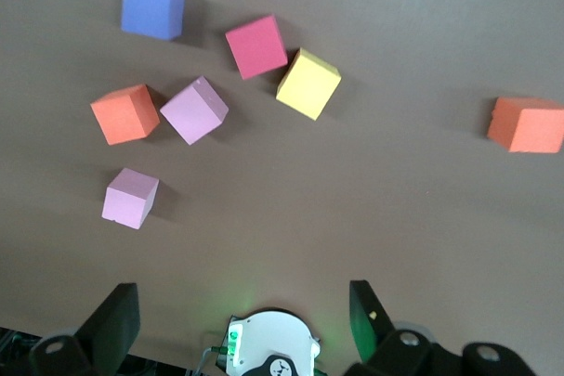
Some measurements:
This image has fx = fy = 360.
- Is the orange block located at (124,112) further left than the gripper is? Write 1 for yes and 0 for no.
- 1
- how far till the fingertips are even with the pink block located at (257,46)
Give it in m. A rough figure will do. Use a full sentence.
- In the gripper's forward direction, the gap from the tips to the pink block located at (257,46) measures 0.30 meters.
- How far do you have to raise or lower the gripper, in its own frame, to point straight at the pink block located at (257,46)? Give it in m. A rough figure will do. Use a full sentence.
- The up/down offset of the pink block located at (257,46) from the tool axis, in gripper coordinates, is 0.16 meters up.
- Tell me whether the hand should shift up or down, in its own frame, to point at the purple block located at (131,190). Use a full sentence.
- For pointing at the purple block located at (131,190), the required vertical shift in gripper coordinates is down.
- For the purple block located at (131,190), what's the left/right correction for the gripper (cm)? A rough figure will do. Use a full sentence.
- The left-right offset of the purple block located at (131,190) with respect to the end effector is 19 centimeters left.
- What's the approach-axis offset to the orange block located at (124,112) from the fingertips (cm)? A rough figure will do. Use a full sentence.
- The orange block located at (124,112) lies ahead of the gripper tips, along the gripper axis, by 33 centimeters.
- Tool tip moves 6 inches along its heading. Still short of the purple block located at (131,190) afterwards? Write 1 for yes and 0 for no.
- 1
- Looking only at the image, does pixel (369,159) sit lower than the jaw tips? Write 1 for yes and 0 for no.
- 0.
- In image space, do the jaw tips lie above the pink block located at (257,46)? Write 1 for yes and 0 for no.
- 0.
